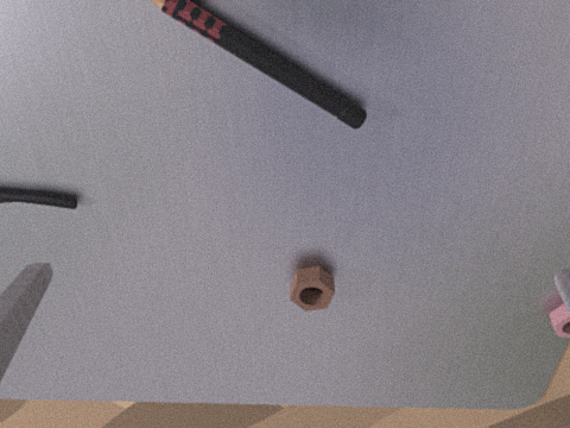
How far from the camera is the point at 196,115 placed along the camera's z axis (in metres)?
0.201

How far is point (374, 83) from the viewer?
18.8 cm

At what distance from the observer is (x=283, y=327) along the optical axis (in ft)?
0.895

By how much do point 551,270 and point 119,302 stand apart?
0.218 metres

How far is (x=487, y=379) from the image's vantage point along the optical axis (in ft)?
0.954

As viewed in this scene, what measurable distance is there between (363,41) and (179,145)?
0.084m

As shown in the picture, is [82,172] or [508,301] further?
[508,301]

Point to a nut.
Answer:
[312, 296]

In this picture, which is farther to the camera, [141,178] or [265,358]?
[265,358]

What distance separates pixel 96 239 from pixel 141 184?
0.136 feet

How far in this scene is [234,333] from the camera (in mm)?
278

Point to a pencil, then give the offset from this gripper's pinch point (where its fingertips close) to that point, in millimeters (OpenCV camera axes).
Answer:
(263, 60), offset (-12, -66, 70)

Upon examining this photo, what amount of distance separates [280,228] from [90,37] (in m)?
0.108

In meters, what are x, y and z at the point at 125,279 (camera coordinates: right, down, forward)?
(-0.080, 0.033, 0.257)

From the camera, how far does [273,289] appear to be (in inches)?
10.07

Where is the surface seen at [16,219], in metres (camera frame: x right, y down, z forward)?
(-0.123, 0.002, 0.238)

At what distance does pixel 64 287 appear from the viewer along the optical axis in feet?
0.862

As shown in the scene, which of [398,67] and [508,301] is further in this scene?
[508,301]

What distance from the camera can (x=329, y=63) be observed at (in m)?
0.185
